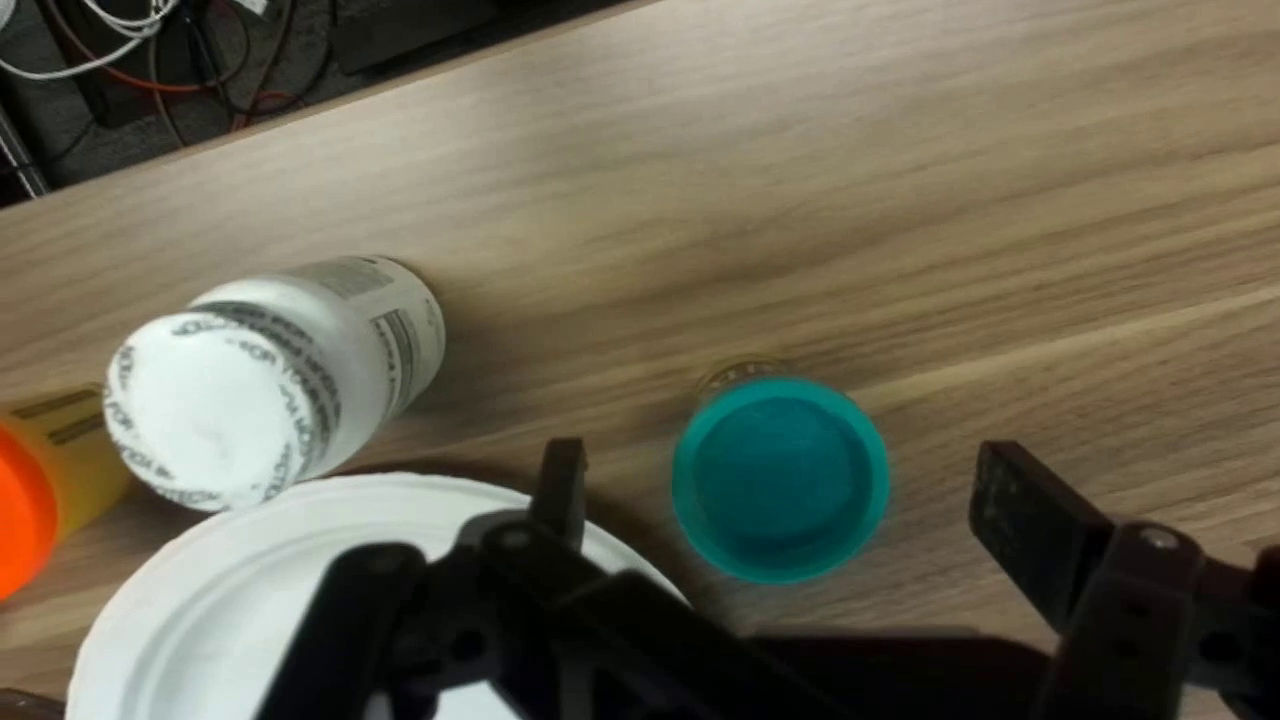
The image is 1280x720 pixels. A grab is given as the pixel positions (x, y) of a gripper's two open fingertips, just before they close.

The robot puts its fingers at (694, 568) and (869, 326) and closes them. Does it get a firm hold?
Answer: Yes

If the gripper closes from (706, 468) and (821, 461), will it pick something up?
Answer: No

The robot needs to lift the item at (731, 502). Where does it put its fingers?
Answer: [[638, 491], [890, 390]]

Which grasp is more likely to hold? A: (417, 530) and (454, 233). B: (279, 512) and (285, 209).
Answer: B

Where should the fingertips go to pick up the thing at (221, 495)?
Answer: [[210, 238], [367, 492]]

